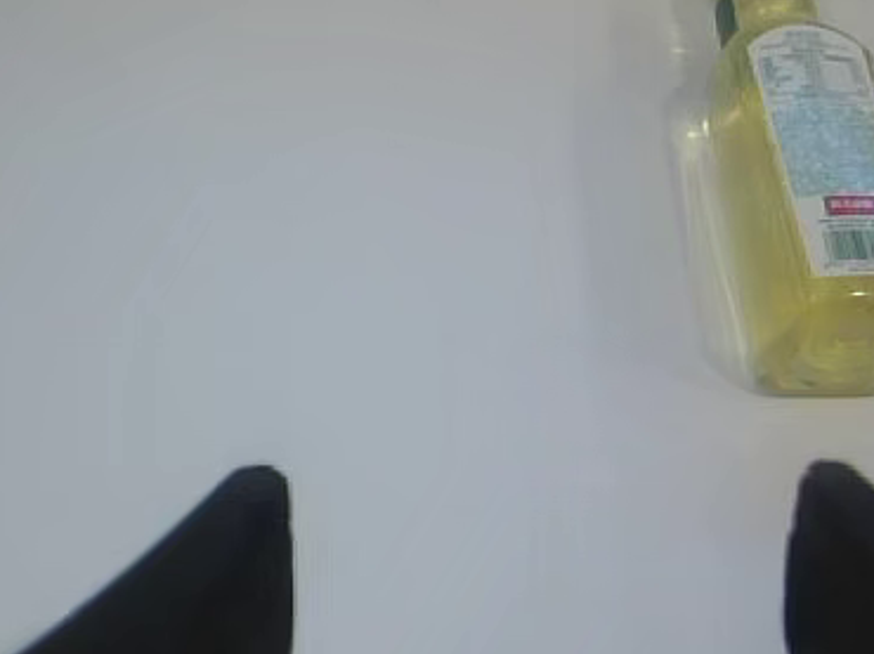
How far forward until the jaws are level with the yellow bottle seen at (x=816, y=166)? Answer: 278 mm
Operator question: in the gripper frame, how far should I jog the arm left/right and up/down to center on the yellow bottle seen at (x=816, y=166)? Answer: 97 mm to the right, 47 mm down
